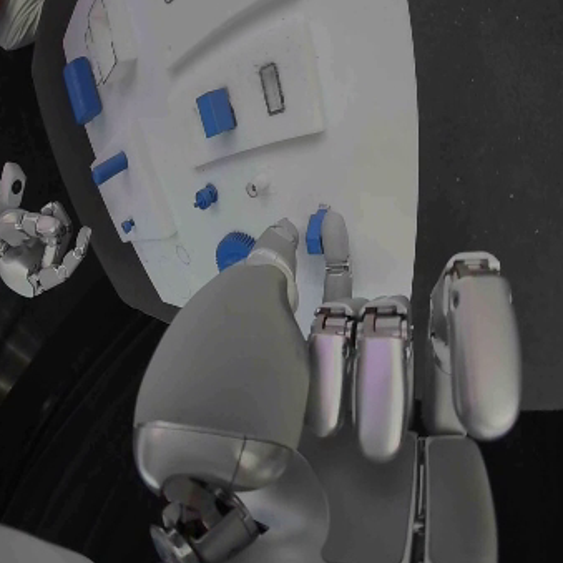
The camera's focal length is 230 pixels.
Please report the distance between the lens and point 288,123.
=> 11.9 cm.
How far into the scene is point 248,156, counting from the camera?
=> 15.2 cm.
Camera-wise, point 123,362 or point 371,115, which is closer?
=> Point 371,115.
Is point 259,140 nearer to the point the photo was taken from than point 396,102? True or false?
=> False.
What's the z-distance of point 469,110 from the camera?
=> 7.8 cm.
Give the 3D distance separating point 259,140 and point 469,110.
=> 12.4 cm.
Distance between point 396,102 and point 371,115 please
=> 1.5 cm.
